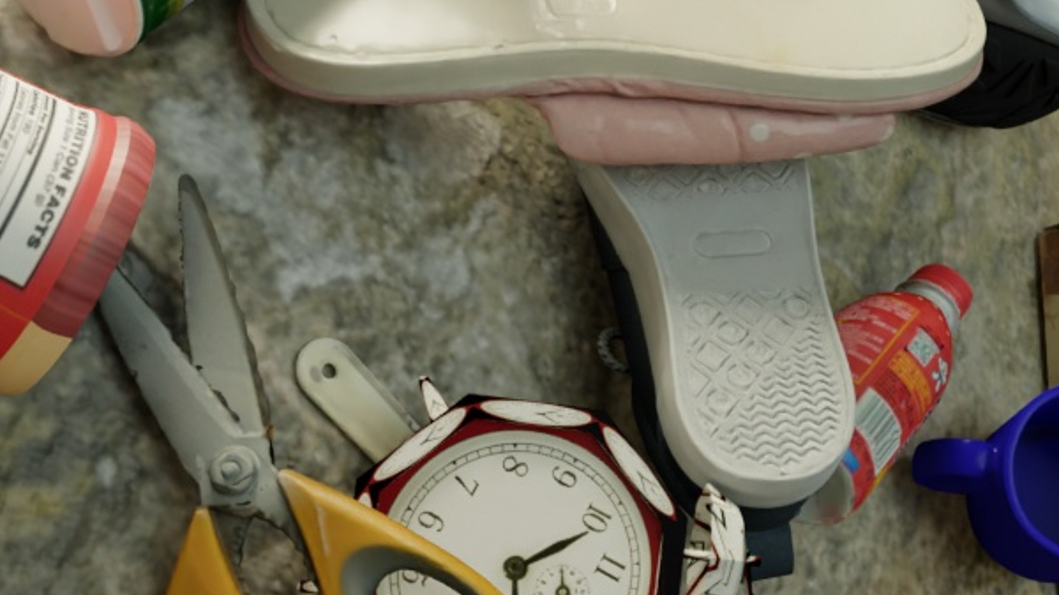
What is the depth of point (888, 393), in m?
0.664
